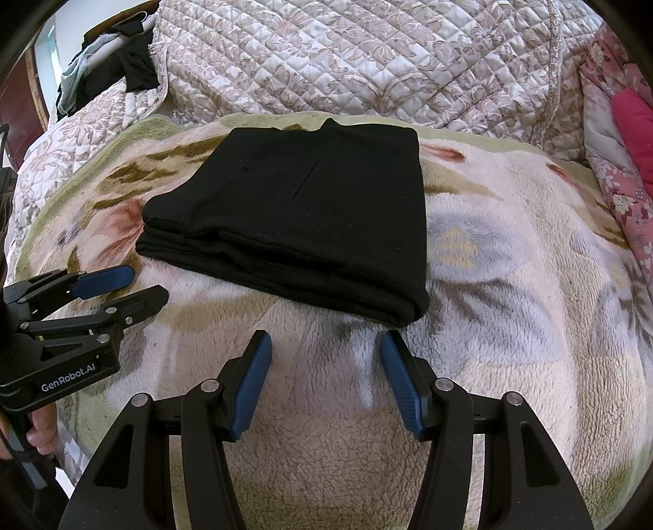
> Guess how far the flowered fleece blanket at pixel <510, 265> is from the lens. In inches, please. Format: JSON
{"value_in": 5.4}
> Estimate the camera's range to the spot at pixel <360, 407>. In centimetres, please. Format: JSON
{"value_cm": 9.7}
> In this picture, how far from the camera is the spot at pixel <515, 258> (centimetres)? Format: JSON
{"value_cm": 13.9}
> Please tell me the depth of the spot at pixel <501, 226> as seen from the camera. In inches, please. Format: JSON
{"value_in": 6.2}
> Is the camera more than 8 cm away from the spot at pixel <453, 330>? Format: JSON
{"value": true}
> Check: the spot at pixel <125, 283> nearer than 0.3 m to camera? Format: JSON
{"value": true}
